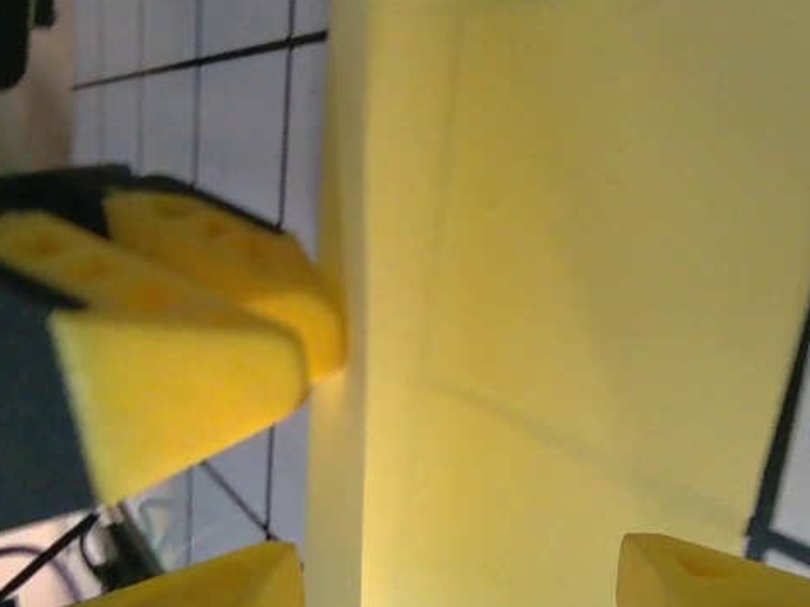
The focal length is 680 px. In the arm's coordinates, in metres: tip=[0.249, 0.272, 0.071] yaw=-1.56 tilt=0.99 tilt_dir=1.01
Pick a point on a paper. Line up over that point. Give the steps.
Paper: pixel (613, 215)
Where the gripper would land: (697, 499)
Error right in the picture ≈ -0.016 m
Error up in the picture ≈ 0.057 m
Picture right, in the arm's axes = (cos(yaw), sin(yaw)) = (cos(-1.56), sin(-1.56)) = (0.011, -1.000)
Picture up, in the arm's axes = (-sin(yaw), cos(yaw)) = (1.000, 0.011)
Move = error right * picture right + error up * picture up = -0.016 * (0.011, -1.000) + 0.057 * (1.000, 0.011) = (0.057, 0.017) m
Target = tip + move = (0.249, 0.272) + (0.057, 0.017) = (0.306, 0.289) m
Length of the move = sqrt(0.057^2 + 0.017^2) = 0.059 m
Lined up before the move (within 0.02 m)? 0.059 >= 0.02, so no
